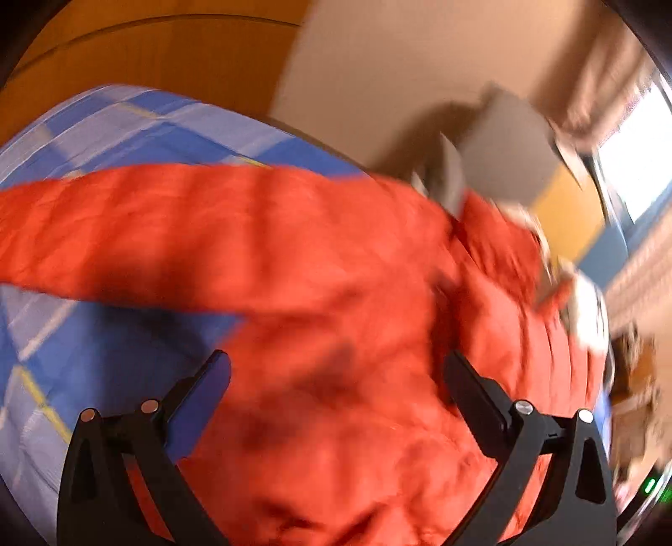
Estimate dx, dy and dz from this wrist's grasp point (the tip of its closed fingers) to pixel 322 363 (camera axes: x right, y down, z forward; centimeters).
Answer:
(-0.7, 1.2, 1.2)

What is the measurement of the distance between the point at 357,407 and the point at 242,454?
6.9cm

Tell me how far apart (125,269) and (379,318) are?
0.179 meters

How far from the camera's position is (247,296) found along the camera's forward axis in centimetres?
15.0

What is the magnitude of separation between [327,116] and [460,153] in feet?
2.509

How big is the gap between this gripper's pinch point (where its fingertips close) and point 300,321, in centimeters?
3.6

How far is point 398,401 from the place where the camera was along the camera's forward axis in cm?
14.3

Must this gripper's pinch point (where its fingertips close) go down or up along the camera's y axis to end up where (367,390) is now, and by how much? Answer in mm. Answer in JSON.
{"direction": "down", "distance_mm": 28}

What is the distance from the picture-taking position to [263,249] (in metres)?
0.169

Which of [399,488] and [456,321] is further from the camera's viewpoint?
[456,321]

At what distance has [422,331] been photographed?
0.186m

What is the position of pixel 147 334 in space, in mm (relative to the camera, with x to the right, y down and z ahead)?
(-122, 34, 134)

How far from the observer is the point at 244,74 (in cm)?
80.4

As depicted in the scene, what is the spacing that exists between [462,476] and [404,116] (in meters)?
1.325

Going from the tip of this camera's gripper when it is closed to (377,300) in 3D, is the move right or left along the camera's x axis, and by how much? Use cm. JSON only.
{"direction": "right", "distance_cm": 3.1}

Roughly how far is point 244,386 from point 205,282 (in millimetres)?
67

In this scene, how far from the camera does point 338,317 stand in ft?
0.544

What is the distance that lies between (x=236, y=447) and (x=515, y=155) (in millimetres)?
1075

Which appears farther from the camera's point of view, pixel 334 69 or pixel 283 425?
pixel 334 69

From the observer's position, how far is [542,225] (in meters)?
0.785

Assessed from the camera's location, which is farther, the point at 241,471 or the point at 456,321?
the point at 456,321

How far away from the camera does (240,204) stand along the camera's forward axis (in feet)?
0.624

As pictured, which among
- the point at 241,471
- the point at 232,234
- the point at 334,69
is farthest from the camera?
the point at 334,69

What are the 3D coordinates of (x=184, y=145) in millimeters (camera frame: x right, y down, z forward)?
(-185, -167, 245)

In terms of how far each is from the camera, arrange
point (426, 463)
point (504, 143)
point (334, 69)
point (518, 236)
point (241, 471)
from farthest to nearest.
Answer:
point (334, 69)
point (504, 143)
point (518, 236)
point (426, 463)
point (241, 471)

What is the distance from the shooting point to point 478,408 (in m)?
0.076

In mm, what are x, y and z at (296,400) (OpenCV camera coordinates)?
(-20, 62, 126)
